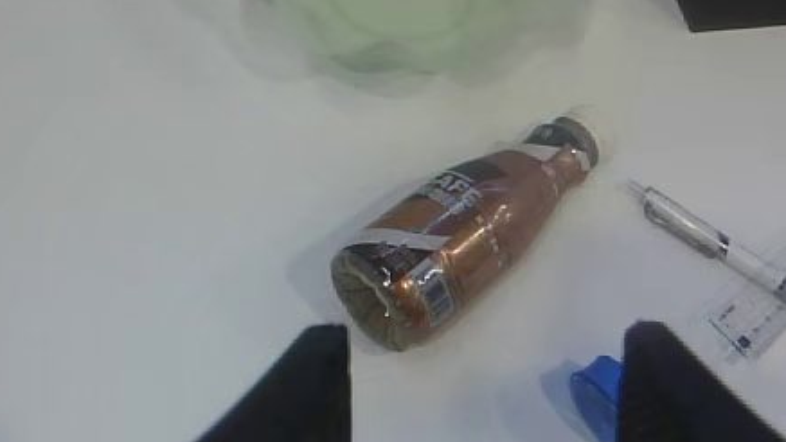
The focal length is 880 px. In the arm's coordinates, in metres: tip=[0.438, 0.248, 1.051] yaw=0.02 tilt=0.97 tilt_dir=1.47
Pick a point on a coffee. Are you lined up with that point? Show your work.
Coffee: pixel (466, 227)
Going straight down, the gripper lands: below the picture
Gap right in the picture ≈ 0.035 m
Gap up in the picture ≈ 0.152 m
Picture right, in the arm's axes = (cos(yaw), sin(yaw)) = (cos(0.02), sin(0.02)) = (1.000, 0.020)
Picture up, in the arm's axes = (-sin(yaw), cos(yaw)) = (-0.020, 1.000)
Move = gap right × picture right + gap up × picture up = 0.035 × (1.000, 0.020) + 0.152 × (-0.020, 1.000) = (0.032, 0.153) m
Goal = tip + move = (0.438, 0.248) + (0.032, 0.153) = (0.470, 0.401) m
Length of the move = √(0.032² + 0.153²) = 0.156 m
Lined up (within 0.02 m)? 0.156 ≥ 0.02, so no
